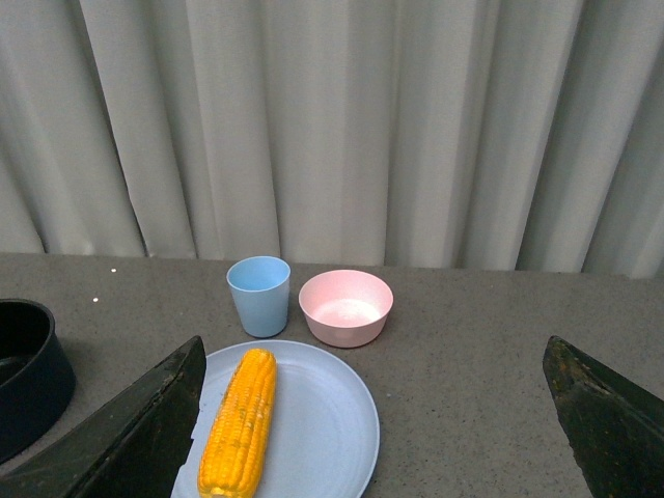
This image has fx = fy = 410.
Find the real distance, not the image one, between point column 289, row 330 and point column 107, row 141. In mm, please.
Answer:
386 millimetres.
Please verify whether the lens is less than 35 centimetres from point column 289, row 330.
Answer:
No.
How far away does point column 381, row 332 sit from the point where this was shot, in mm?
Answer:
538 millimetres.
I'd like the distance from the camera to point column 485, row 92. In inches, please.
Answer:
22.5 inches.
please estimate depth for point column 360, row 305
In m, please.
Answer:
0.575 metres.
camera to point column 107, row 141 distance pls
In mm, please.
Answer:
601 millimetres.
